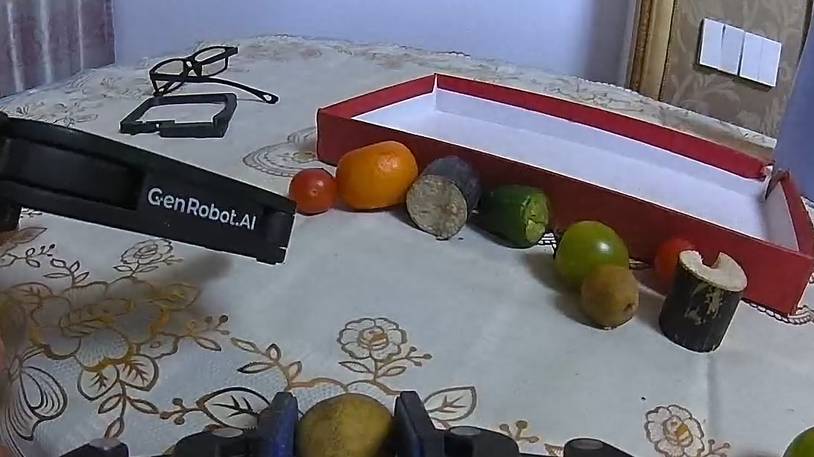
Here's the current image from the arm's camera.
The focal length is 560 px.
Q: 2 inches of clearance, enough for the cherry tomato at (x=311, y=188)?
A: Yes.
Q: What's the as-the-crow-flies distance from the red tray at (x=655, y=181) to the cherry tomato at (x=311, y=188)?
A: Approximately 10.4 inches.
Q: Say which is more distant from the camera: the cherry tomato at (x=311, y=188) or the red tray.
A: The red tray.
